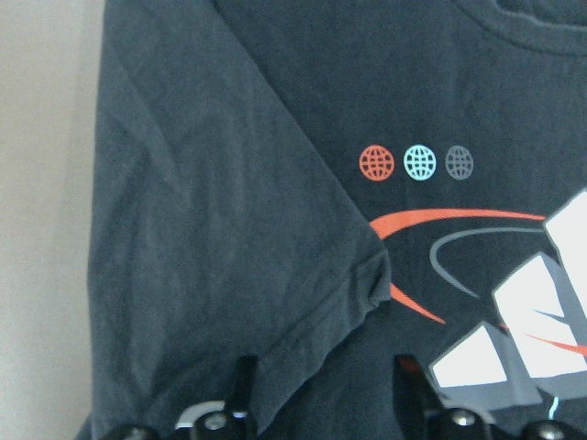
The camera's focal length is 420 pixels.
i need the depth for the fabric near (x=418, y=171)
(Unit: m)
0.237 m
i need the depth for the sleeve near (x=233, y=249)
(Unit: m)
0.173 m
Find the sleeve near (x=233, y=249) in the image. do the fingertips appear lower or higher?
lower
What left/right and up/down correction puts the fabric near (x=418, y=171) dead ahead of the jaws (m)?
0.056 m right, then 0.077 m up
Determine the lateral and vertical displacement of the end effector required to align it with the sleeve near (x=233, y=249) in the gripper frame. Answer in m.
0.038 m left, then 0.045 m up
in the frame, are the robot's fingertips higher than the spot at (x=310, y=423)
yes
